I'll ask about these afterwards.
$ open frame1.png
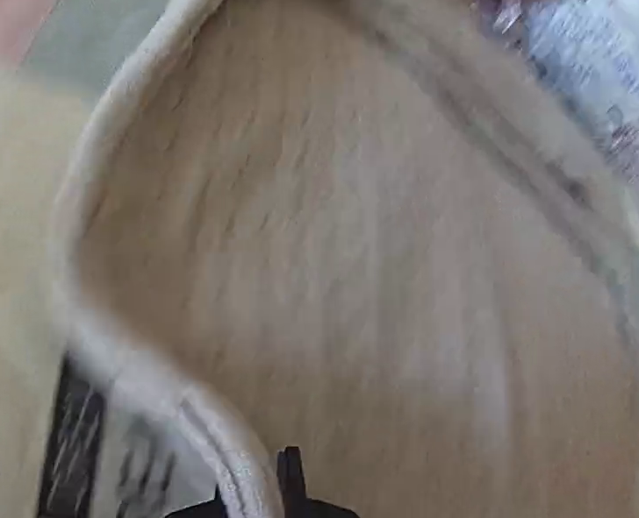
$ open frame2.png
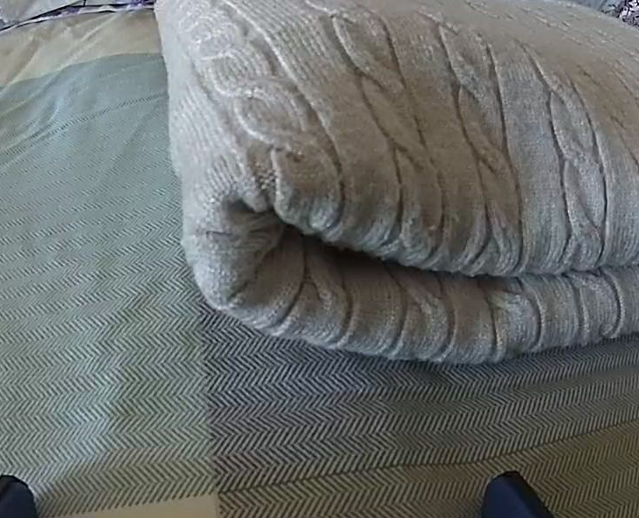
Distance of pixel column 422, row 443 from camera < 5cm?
no
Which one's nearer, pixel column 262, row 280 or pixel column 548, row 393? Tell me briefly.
Pixel column 262, row 280 is closest.
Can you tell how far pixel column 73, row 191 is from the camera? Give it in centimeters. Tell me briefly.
Around 16.9cm.
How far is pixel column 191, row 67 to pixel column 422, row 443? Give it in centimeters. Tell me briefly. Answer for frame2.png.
Just about 10.3cm.
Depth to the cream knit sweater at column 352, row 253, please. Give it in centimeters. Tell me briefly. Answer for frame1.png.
Roughly 18.9cm from the viewpoint.
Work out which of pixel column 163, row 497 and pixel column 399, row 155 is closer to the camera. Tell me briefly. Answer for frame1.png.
Pixel column 163, row 497 is closest.
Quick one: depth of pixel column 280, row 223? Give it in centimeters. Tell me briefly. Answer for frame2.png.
Maybe 9.6cm.
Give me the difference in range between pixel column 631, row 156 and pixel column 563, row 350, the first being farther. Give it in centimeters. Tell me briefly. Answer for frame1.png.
Roughly 22.6cm.
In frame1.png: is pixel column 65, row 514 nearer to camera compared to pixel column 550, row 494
yes
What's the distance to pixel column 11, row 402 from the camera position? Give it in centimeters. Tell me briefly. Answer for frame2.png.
11.1cm or so.
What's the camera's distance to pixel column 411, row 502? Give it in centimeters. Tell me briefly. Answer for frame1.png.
I'd estimate 16.7cm.
